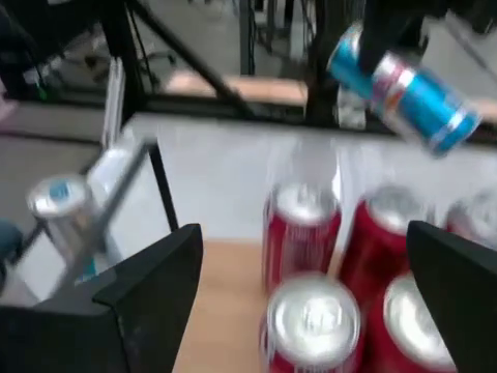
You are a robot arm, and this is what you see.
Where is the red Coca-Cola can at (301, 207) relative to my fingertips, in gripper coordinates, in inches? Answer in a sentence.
Using the gripper's own axes, the move from the fingertips to the red Coca-Cola can at (301, 207) is 0.4 inches to the right, 2.0 inches down and 5.7 inches forward.
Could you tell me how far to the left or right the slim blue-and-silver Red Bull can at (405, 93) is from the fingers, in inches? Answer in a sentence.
Relative to the jaws, the side-to-side position of the slim blue-and-silver Red Bull can at (405, 93) is 4.0 inches to the right.
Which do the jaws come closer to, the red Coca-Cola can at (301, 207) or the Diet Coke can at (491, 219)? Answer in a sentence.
From the fingertips, the nearer of the red Coca-Cola can at (301, 207) and the Diet Coke can at (491, 219) is the red Coca-Cola can.
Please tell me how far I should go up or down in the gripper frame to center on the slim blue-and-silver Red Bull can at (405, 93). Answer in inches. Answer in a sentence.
According to the wrist camera, the slim blue-and-silver Red Bull can at (405, 93) sits relative to the claw's center line at 1.2 inches up.
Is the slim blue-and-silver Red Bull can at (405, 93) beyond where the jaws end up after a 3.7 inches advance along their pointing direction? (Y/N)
Y
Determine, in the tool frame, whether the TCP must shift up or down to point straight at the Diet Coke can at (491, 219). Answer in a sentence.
In the gripper's frame, pointing straight at the Diet Coke can at (491, 219) requires the gripper to move down.
